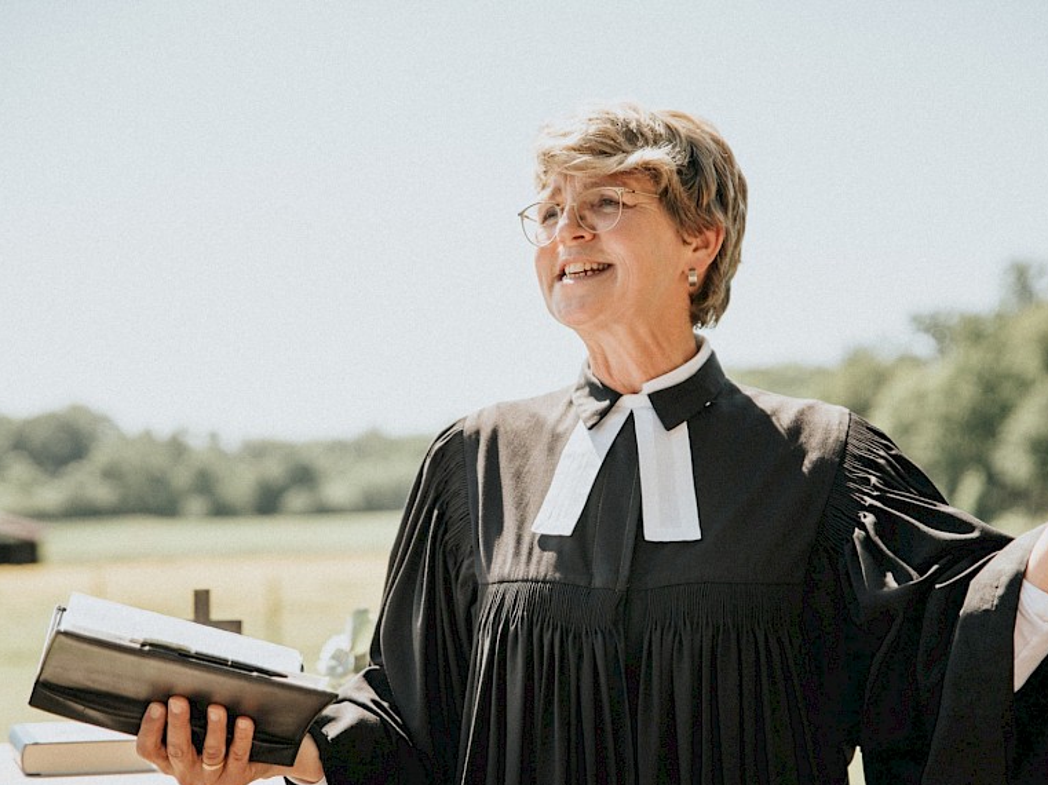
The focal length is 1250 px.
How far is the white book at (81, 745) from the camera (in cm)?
178.7
